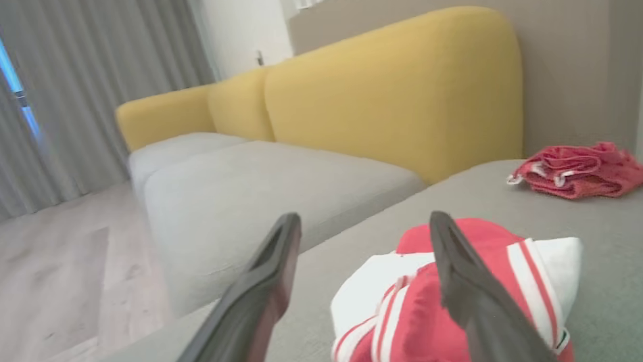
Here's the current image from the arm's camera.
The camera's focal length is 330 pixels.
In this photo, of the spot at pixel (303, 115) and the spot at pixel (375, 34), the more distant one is the spot at pixel (303, 115).
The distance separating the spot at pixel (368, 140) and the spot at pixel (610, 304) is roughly 0.766 metres.
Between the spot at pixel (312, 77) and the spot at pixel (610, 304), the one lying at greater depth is the spot at pixel (312, 77).
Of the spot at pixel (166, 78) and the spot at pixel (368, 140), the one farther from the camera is the spot at pixel (166, 78).
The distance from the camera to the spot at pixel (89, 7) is 2.961 metres.
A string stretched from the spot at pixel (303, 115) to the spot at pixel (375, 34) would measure 0.475 metres.
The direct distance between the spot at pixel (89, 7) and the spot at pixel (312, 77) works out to 2.826 metres.
